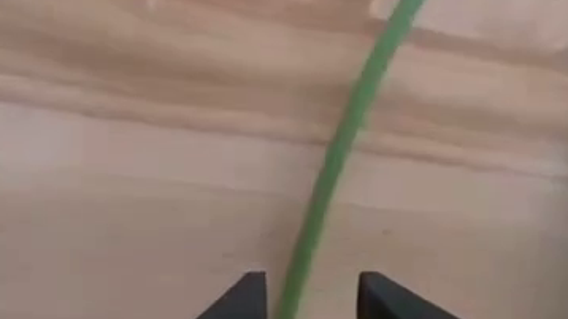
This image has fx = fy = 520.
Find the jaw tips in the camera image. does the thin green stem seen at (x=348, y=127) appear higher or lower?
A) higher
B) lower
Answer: A
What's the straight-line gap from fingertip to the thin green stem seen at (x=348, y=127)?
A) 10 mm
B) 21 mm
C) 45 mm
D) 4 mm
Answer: C
